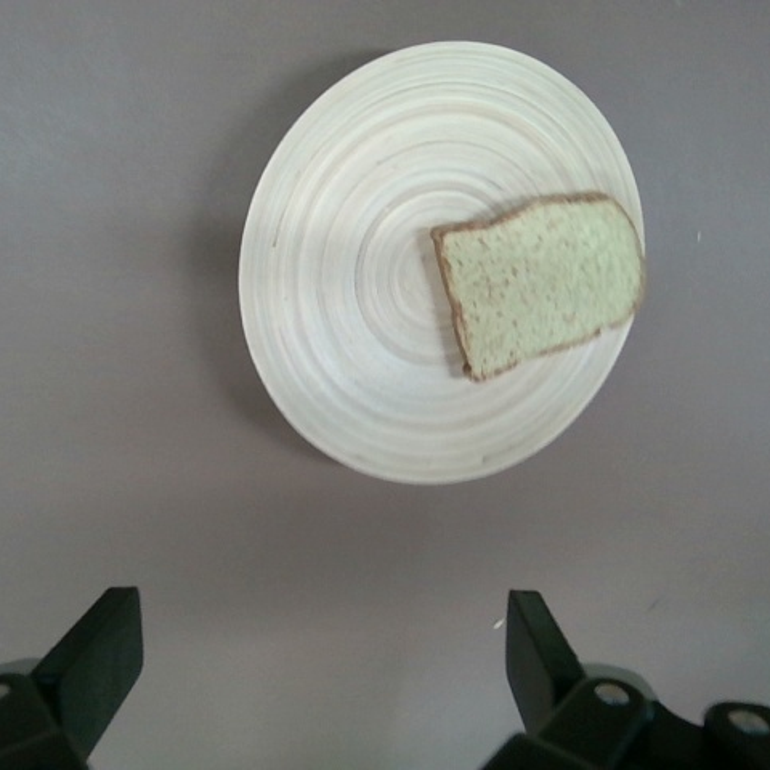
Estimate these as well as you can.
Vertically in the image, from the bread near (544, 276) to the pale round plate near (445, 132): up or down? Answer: up
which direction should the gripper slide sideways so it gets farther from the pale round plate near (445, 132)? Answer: left
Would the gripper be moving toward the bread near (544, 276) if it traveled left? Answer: no
